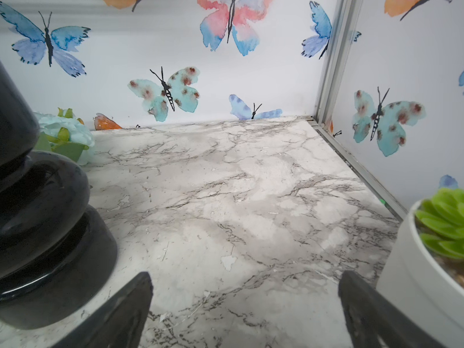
lateral move to align with the black vase at pixel <39, 247> - Left: 0.126 metres.
the black vase at pixel <39, 247> forward offset from the gripper tips along the gripper's pointing direction - 0.026 metres.
